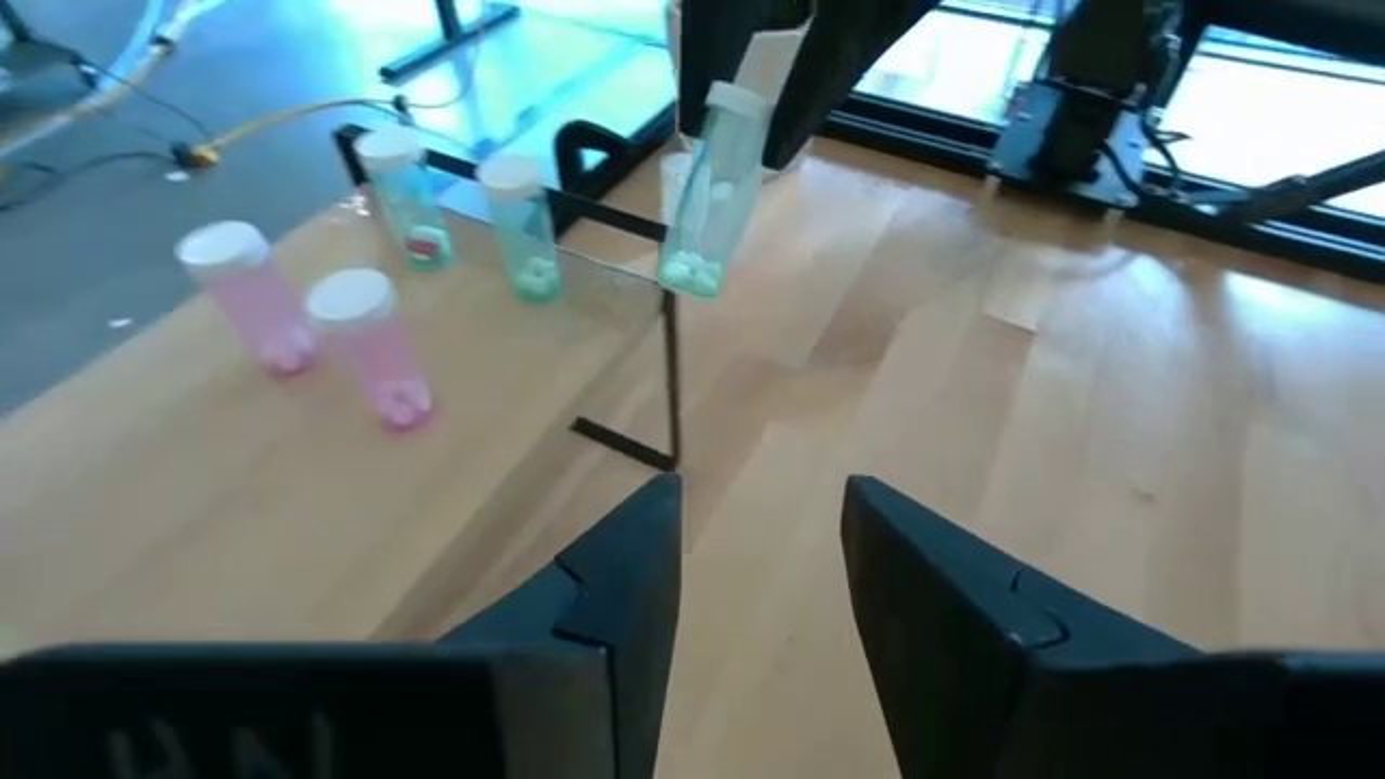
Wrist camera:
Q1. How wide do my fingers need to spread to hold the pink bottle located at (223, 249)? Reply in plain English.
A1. I'd put it at 2.4 cm.

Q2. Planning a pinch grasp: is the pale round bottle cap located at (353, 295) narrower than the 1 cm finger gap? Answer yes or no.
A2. no

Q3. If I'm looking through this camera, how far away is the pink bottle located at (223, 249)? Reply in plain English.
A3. Close to 25.9 cm.

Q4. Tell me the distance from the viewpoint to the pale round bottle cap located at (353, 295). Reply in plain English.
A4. Its depth is about 24.0 cm.

